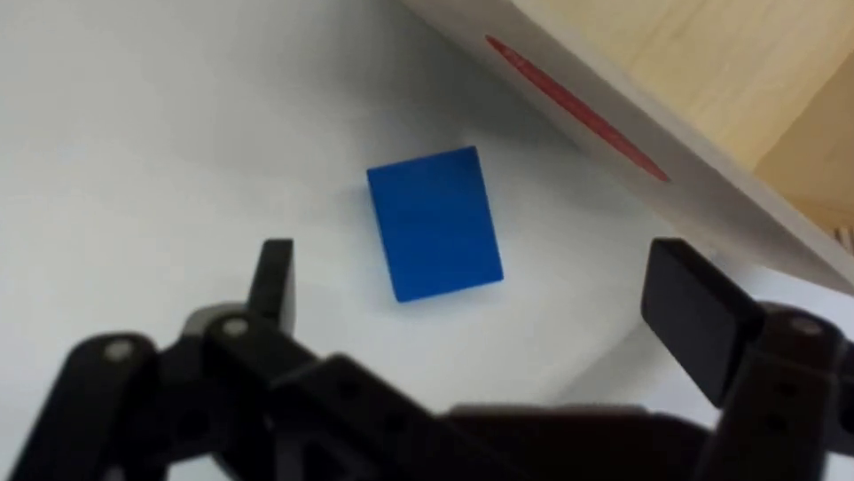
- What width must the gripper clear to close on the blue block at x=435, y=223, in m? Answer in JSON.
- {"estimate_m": 0.030}
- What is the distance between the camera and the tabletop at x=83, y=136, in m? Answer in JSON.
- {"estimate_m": 0.183}
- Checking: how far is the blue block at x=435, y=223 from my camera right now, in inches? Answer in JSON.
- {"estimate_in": 6.8}
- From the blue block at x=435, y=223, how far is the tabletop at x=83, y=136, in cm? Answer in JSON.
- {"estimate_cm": 10.1}
